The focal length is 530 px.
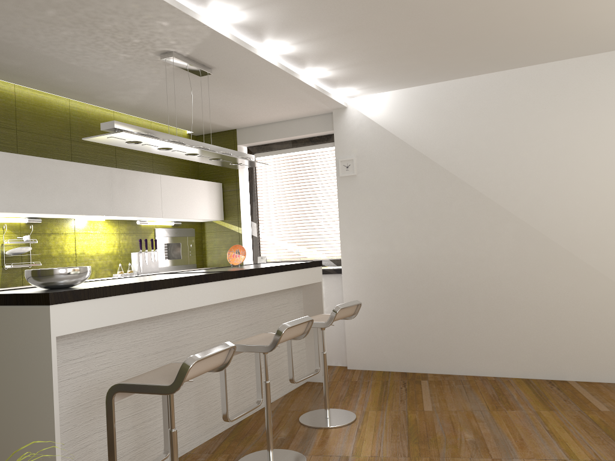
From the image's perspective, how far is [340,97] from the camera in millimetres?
5368

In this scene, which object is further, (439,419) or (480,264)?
(480,264)

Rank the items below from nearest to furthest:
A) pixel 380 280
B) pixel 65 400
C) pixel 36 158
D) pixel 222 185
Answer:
pixel 65 400, pixel 36 158, pixel 380 280, pixel 222 185

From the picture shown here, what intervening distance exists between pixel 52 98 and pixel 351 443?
12.1 feet

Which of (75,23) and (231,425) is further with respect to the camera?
(231,425)

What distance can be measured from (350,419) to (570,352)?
2.09 metres

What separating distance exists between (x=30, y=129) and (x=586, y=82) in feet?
15.2

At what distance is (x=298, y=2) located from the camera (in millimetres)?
3220

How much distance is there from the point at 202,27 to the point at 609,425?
3.64 meters

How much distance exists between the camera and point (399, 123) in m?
5.20

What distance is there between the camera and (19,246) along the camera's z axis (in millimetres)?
4201

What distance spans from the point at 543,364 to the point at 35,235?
14.5 ft

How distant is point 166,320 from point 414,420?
1.87 metres

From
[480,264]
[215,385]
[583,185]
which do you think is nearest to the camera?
[215,385]

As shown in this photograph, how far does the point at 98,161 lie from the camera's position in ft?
16.3

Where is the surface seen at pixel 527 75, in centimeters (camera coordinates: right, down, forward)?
(194, -137, 471)

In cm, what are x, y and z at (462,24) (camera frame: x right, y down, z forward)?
(108, -143, 369)

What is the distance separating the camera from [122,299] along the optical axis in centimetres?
272

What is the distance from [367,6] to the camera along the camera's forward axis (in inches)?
131

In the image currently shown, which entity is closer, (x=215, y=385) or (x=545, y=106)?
(x=215, y=385)

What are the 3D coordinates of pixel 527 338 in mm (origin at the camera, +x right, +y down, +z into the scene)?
(1937, 956, 4699)

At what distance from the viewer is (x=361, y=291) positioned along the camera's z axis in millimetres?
5363

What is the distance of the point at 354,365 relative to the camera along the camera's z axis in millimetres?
5396
